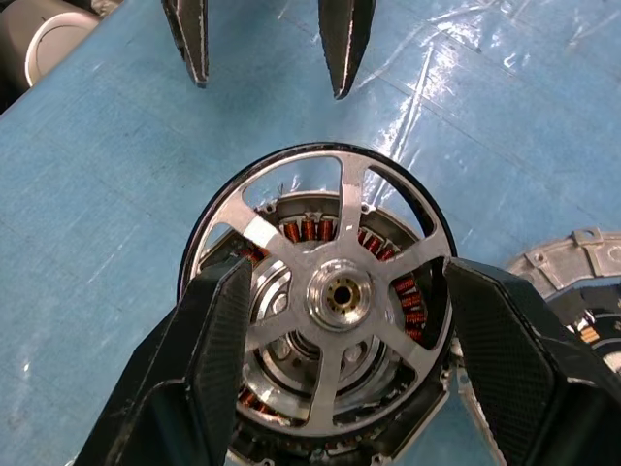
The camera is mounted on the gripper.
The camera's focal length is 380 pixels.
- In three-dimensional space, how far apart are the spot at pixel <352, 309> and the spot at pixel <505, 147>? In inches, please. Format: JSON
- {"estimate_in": 5.8}
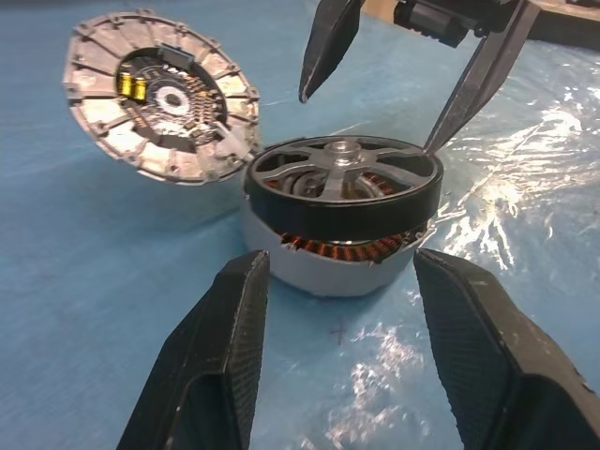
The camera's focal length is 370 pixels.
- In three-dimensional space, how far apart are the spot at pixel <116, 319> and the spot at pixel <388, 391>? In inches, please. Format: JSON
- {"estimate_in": 4.8}
